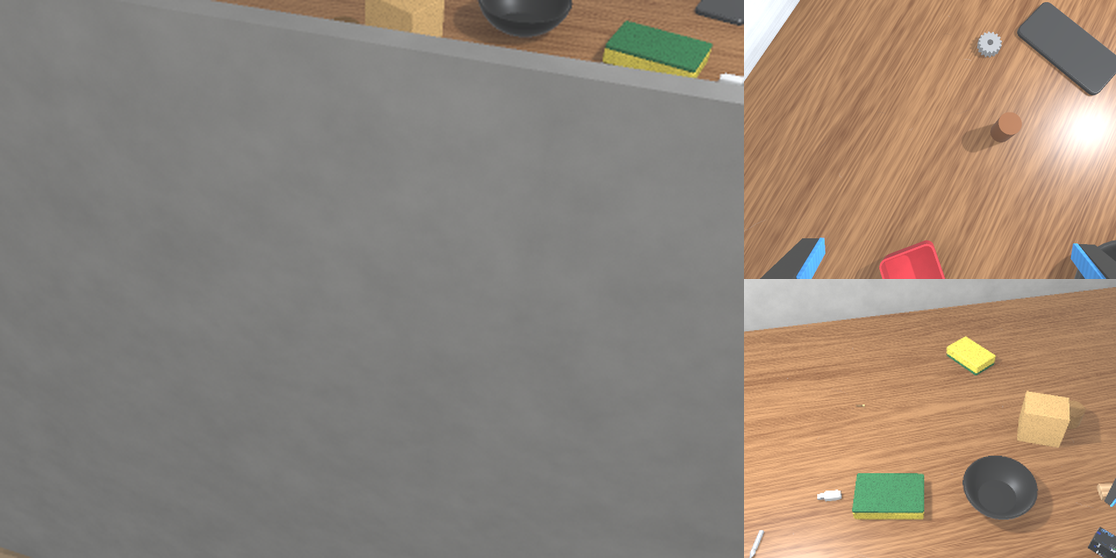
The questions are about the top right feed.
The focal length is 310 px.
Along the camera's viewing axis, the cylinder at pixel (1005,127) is 36.5 centimetres out.
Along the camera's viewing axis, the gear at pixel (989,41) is 43.0 centimetres out.
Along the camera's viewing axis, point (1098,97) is 42.4 centimetres out.
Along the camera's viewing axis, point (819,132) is 41.2 centimetres out.
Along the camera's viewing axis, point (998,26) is 44.4 centimetres out.
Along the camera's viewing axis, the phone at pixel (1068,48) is 42.9 centimetres out.
